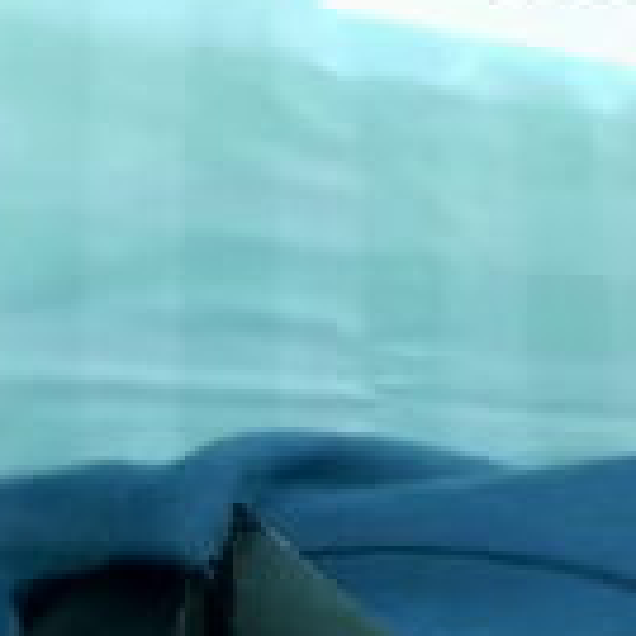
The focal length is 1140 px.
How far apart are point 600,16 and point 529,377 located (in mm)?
179

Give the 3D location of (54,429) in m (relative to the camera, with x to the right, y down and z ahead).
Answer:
(-0.094, 0.040, 0.399)

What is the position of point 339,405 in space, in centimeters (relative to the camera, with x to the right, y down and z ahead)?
(0.8, 3.4, 44.5)

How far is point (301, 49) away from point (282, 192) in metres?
0.064

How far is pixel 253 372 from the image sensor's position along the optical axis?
0.434m

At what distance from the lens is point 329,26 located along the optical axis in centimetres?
48.4

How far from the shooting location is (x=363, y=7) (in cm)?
49.3

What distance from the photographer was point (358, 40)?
1.602ft

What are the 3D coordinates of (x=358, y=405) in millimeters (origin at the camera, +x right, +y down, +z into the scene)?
(16, 34, 448)

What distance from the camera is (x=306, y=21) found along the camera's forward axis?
0.481 m

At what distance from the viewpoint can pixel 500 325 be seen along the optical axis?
482 mm

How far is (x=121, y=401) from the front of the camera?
0.411 meters

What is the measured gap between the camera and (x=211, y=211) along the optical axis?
1.454 ft

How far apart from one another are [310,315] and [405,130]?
0.095 metres

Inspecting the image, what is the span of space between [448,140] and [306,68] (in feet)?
0.225

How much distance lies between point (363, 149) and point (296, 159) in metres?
0.031

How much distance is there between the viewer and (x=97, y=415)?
0.407m

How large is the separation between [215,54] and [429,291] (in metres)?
0.129
